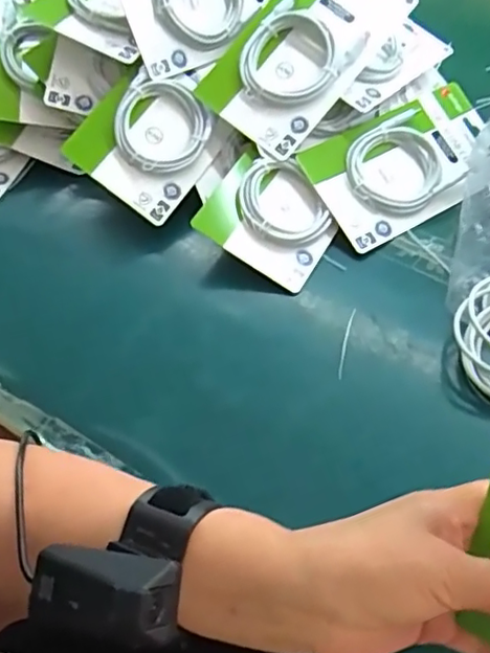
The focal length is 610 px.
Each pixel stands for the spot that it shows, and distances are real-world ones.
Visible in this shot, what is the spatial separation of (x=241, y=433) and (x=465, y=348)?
168mm

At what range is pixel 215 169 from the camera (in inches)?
21.47

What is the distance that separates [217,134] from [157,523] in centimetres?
36.1

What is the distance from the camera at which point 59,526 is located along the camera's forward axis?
0.29 m

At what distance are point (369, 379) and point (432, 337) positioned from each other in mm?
66

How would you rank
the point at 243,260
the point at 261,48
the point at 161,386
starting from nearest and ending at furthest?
the point at 161,386
the point at 243,260
the point at 261,48

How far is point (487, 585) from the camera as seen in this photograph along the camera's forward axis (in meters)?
0.25

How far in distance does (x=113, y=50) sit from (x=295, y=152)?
17.5 cm

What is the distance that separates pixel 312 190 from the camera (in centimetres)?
51.7

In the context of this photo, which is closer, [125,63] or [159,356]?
[159,356]

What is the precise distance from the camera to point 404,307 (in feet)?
1.56

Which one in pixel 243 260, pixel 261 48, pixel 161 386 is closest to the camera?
pixel 161 386

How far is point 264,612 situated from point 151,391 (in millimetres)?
201

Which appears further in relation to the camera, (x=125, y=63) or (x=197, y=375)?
(x=125, y=63)

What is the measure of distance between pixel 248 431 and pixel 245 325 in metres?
0.09

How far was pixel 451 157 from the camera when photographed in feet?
1.81

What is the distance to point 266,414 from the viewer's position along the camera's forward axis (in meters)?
0.42

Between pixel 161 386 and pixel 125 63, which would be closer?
pixel 161 386

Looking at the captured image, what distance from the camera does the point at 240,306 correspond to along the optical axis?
1.580ft

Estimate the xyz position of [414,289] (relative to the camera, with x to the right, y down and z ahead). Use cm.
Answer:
(13.4, -2.9, 48.6)

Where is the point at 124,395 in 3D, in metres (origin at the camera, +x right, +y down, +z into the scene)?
(-0.087, 0.050, 0.438)

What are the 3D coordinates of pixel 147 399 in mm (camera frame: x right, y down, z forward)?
(-69, 52, 432)

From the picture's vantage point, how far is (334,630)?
0.867 ft
